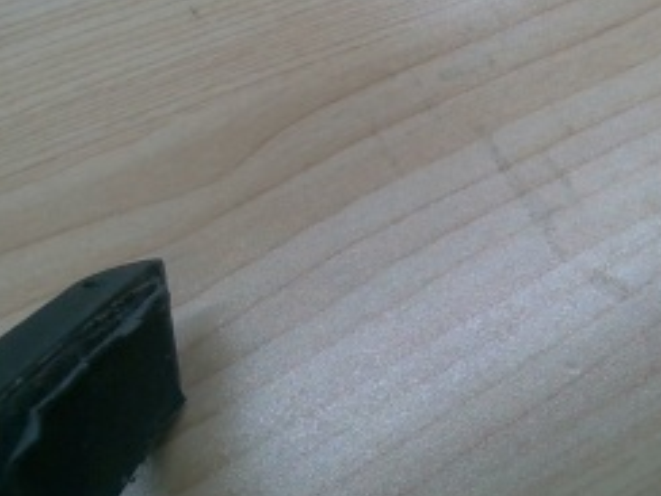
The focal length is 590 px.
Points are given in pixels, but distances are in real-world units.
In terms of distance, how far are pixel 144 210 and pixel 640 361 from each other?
0.310ft

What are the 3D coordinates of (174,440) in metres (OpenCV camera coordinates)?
(-0.025, 0.031, 0.099)

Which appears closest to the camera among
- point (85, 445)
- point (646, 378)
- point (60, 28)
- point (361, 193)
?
point (85, 445)

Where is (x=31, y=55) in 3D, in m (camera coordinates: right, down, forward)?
(-0.065, -0.042, 0.137)

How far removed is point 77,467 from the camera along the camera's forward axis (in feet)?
0.216

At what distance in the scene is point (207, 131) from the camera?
12.4 centimetres

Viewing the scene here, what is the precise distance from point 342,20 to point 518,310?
76mm

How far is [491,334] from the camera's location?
0.099 metres

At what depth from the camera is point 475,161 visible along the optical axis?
0.373 ft

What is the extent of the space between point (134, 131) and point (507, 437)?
9.4 centimetres

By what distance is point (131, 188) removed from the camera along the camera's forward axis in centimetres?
12.0

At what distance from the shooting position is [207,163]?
12.0 cm

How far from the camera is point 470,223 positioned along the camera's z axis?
0.108 meters

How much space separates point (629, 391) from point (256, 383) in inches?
2.46

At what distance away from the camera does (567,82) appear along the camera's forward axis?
0.119 meters

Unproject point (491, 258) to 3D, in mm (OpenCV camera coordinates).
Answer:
(30, 2, 105)

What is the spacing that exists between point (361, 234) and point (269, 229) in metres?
0.017

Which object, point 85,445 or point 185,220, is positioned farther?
point 185,220

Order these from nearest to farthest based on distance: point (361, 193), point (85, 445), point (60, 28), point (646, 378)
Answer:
point (85, 445), point (646, 378), point (361, 193), point (60, 28)

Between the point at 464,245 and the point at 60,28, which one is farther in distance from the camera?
the point at 60,28

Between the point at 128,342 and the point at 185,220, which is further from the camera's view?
the point at 185,220

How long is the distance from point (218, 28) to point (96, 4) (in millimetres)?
30

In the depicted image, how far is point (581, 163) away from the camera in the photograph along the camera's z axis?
111 mm
